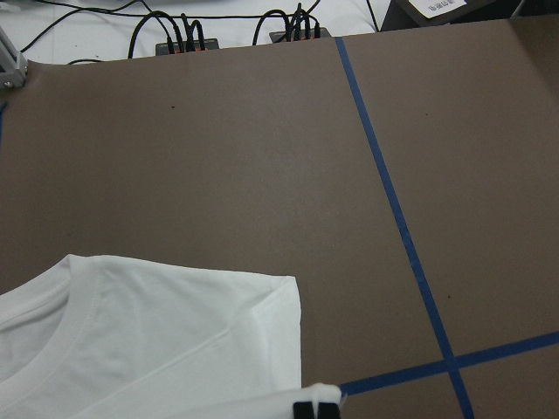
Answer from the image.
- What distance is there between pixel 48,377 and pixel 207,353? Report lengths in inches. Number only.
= 5.1
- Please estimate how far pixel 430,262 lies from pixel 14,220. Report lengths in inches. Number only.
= 16.0
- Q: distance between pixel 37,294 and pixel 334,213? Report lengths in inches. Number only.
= 11.3
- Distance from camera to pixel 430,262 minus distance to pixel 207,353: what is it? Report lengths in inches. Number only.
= 2.1
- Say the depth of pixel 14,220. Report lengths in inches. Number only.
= 15.3
